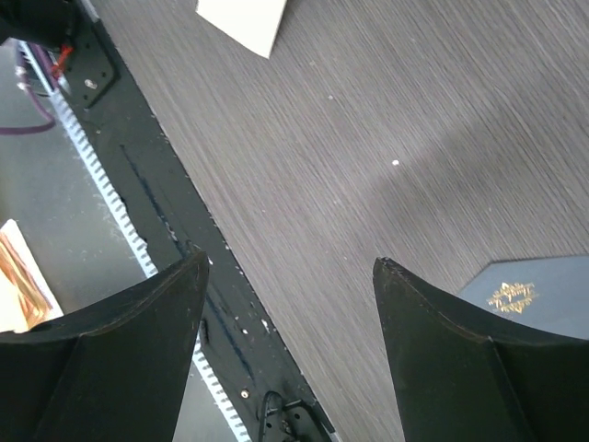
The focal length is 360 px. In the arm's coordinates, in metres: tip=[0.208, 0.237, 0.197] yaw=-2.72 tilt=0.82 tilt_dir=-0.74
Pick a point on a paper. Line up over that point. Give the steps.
Paper: pixel (250, 22)
Spot straight below the gripper: (374, 214)
Error right in the picture ≈ -0.118 m
Error up in the picture ≈ 0.174 m
Picture right, in the arm's axes = (cos(yaw), sin(yaw)) = (cos(-2.72), sin(-2.72)) = (-0.912, -0.409)
Picture up, in the arm's axes = (-sin(yaw), cos(yaw)) = (0.409, -0.912)
Move = error right * picture right + error up * picture up = -0.118 * (-0.912, -0.409) + 0.174 * (0.409, -0.912) = (0.179, -0.110) m
Goal = tip + move = (0.208, 0.237) + (0.179, -0.110) = (0.387, 0.127) m
Distance to move = sqrt(0.179^2 + (-0.110)^2) = 0.210 m
Lined up before moving (within 0.02 m)? 0.210 >= 0.02, so no
